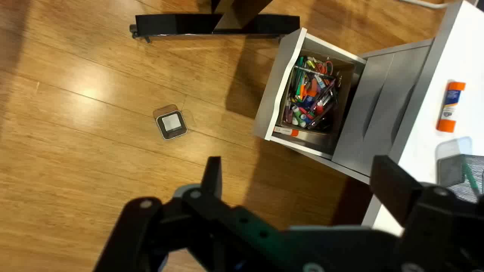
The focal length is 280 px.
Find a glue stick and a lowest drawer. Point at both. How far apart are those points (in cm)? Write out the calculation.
Glue stick: at (451, 107), depth: about 58.6 cm
Lowest drawer: at (274, 90), depth: about 84.9 cm
Gap in the image plane: about 35.4 cm
Depth gap = 84.9 - 58.6 = 26.3 cm
Distance = sqrt(gap in the image plane^2 + depth gap^2) = sqrt(35.4^2 + 26.3^2) = 44.1 cm
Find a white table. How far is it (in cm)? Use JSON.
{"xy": [469, 49], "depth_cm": 59.5}
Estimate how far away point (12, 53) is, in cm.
103.6
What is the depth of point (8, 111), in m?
1.057
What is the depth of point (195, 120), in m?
1.225
